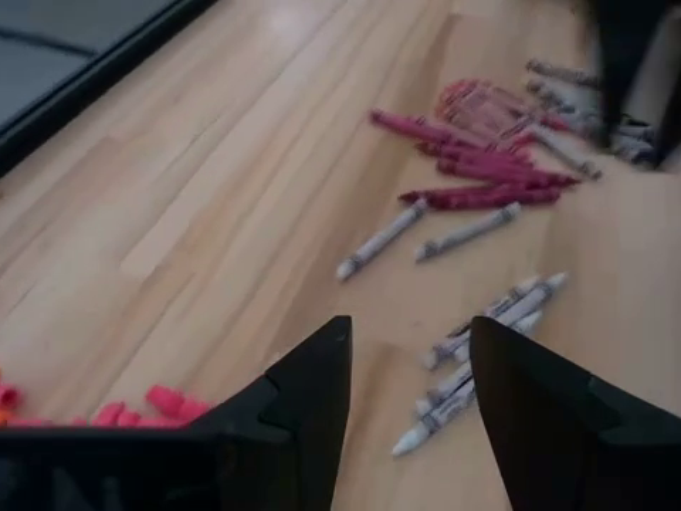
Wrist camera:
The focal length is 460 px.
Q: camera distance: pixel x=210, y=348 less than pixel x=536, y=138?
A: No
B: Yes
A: B: Yes
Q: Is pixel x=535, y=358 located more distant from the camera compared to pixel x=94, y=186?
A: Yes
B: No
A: B: No
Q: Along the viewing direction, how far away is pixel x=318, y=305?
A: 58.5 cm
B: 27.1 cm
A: B: 27.1 cm
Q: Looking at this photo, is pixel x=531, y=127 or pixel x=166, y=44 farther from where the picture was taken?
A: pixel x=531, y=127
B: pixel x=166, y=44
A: B: pixel x=166, y=44
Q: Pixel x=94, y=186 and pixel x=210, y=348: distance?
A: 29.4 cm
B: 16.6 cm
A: B: 16.6 cm
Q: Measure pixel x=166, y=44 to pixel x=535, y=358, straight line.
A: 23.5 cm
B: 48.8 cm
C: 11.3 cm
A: B: 48.8 cm
